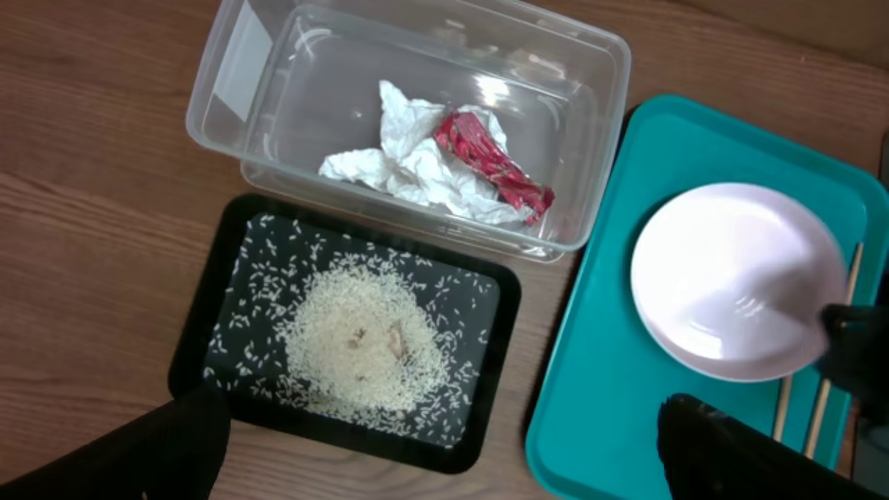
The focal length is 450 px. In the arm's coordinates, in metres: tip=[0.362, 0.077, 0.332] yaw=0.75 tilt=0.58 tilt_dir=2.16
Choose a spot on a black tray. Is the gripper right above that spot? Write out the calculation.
Black tray: at (254, 410)
Spot straight below the gripper: (405, 326)
Offset right in the picture ≈ -0.134 m
Offset up in the picture ≈ -0.076 m
Picture right, in the arm's axes = (cos(yaw), sin(yaw)) = (cos(0.75), sin(0.75)) = (0.732, 0.682)
Picture up, in the arm's axes = (-sin(yaw), cos(yaw)) = (-0.682, 0.732)
Move = offset right · picture right + offset up · picture up = -0.134 · (0.732, 0.682) + (-0.076) · (-0.682, 0.732) = (-0.046, -0.147) m
New position = tip + move = (0.362, 0.077) + (-0.046, -0.147) = (0.316, -0.070) m
Length of the move = √((-0.046)² + (-0.147)²) = 0.154 m
Lined up (within 0.02 m)? 0.154 ≥ 0.02, so no
